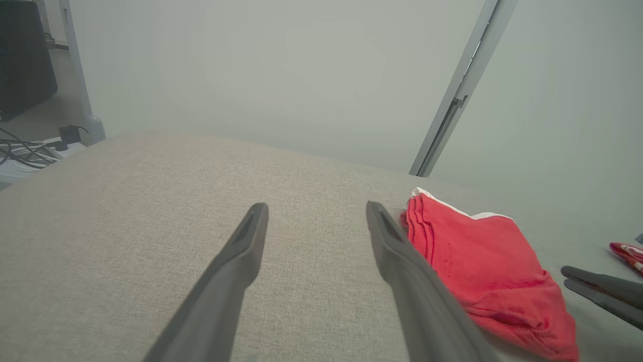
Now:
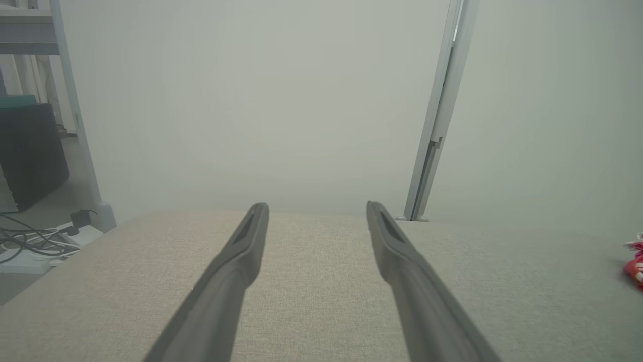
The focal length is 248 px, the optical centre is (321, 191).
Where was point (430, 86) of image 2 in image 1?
[467, 35]
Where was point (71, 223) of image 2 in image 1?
[59, 138]
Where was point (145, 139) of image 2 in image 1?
[143, 48]
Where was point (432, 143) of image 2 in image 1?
[455, 101]
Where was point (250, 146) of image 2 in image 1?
[260, 73]
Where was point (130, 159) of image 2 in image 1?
[125, 70]
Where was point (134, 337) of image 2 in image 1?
[127, 246]
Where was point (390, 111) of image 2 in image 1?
[419, 56]
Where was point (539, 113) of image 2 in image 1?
[572, 87]
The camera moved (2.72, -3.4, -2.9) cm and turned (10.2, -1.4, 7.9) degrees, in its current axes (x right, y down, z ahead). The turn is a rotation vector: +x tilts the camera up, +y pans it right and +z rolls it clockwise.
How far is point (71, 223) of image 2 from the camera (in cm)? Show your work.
In image 1: (59, 138)
Lens distortion: too large to triangulate
Depth ≈ 102.6 cm
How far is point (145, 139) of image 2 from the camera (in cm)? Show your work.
In image 1: (143, 48)
Lens distortion: too large to triangulate
Depth ≈ 67.4 cm
